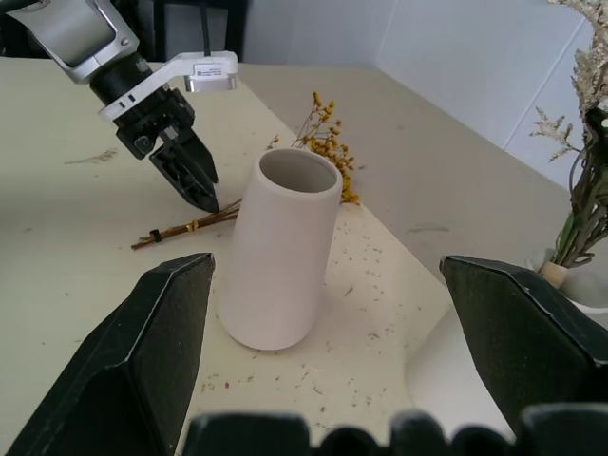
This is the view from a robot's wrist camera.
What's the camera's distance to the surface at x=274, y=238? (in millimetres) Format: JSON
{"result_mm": 226}
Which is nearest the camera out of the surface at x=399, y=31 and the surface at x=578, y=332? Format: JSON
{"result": "surface at x=578, y=332"}
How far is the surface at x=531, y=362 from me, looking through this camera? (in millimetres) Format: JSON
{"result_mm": 69}
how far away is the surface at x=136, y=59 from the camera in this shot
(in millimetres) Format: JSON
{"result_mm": 294}
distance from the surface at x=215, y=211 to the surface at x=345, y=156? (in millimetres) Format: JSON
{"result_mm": 247}
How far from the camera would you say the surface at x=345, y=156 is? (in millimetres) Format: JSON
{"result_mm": 555}
